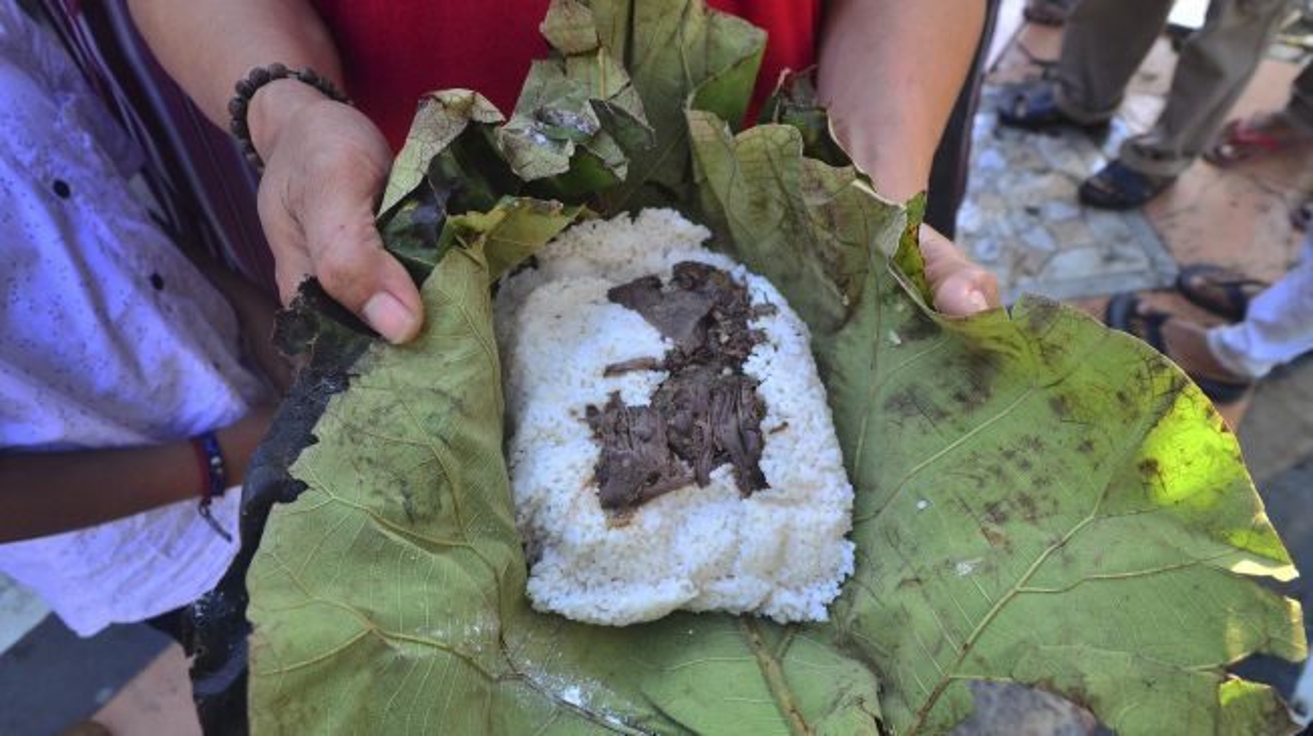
**Hey, how wide's the beaded bracelet at <256, 85>? In metres, please. No need to be exact. Format: JSON**
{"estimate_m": 0.06}

**How much distance separates the camera from the sandal at <1153, 336>? In metres, please. No need to be exact. Format: JSON**
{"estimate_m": 1.56}

